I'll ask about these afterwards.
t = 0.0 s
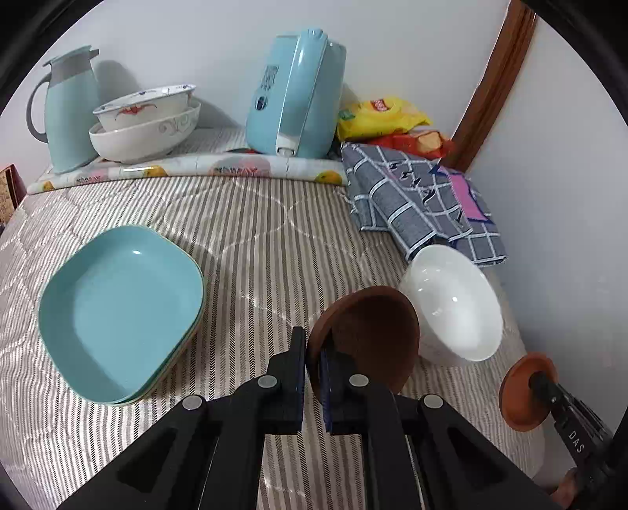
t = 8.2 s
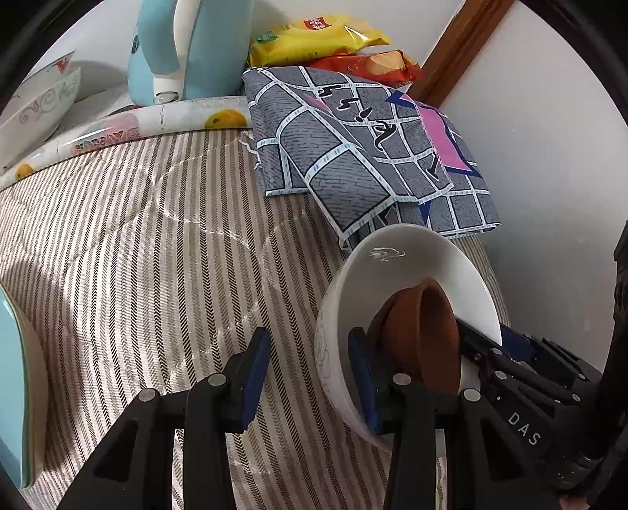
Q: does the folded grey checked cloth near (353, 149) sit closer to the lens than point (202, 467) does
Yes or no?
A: No
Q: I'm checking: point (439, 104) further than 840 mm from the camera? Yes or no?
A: No
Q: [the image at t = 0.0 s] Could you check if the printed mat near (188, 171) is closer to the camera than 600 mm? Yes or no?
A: Yes
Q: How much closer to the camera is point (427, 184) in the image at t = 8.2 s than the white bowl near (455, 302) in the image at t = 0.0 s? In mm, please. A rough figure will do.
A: 30 mm
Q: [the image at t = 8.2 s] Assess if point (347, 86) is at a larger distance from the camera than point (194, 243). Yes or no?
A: Yes
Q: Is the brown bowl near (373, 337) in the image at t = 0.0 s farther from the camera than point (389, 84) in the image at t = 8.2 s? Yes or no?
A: No
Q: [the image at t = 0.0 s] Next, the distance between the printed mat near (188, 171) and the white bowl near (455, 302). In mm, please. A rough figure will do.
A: Approximately 363 mm
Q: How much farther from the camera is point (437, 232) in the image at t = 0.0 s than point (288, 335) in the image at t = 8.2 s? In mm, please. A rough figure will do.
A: 88 mm
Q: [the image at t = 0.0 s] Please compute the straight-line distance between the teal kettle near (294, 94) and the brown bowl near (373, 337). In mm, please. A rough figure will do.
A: Approximately 254 mm
